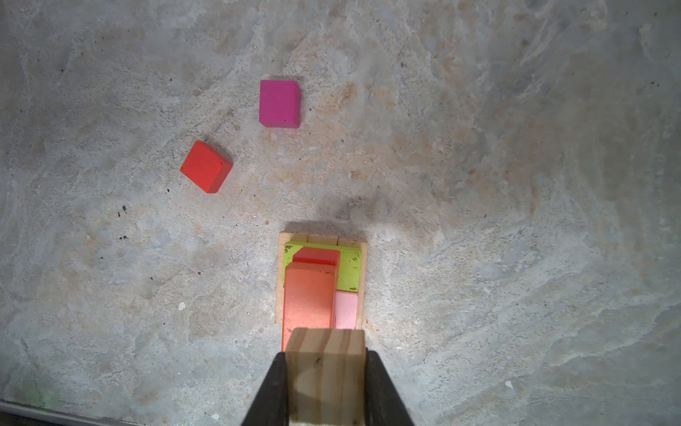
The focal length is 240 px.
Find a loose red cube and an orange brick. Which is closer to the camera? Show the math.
Loose red cube: pixel (206, 167), depth: about 20.2 cm
Orange brick: pixel (309, 298), depth: about 13.9 cm
Comparison: 13.9 < 20.2
Answer: orange brick
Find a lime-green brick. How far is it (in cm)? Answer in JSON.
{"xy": [348, 269], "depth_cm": 18.1}
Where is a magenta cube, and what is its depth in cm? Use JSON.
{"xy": [278, 103], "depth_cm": 18.9}
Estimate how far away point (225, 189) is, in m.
0.218
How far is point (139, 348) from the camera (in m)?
0.244
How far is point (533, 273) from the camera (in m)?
0.195
